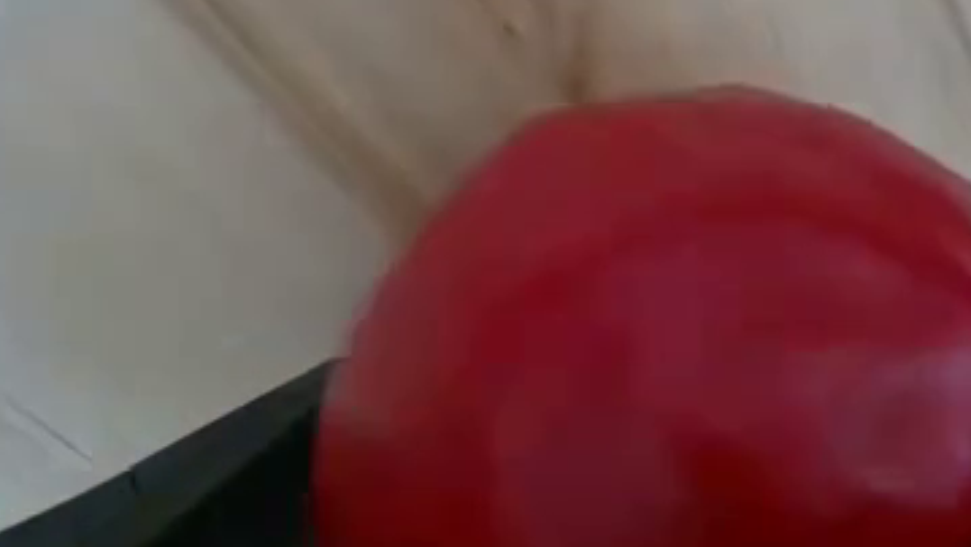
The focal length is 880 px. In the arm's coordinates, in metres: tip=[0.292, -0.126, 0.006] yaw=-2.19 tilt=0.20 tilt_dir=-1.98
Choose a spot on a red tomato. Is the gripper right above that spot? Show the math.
Red tomato: pixel (709, 415)
Spot straight below the gripper: (661, 400)
Gap right in the image ≈ -0.008 m, ignoring height (the point only appears right of the landing spot because of the viewpoint)
Gap up in the image ≈ 0.020 m
Image right, in the arm's axes = (cos(yaw), sin(yaw)) = (cos(-2.19), sin(-2.19)) = (-0.580, -0.814)
Image up, in the arm's axes = (-sin(yaw), cos(yaw)) = (0.814, -0.580)
Move = gap right × image right + gap up × image up = -0.008 × (-0.580, -0.814) + 0.020 × (0.814, -0.580) = (0.021, -0.005) m
New position = tip + move = (0.292, -0.126) + (0.021, -0.005) = (0.313, -0.131) m
Distance to move = √(0.021² + (-0.005)²) = 0.022 m
Lined up (within 0.02 m)? 0.022 ≥ 0.02, so no
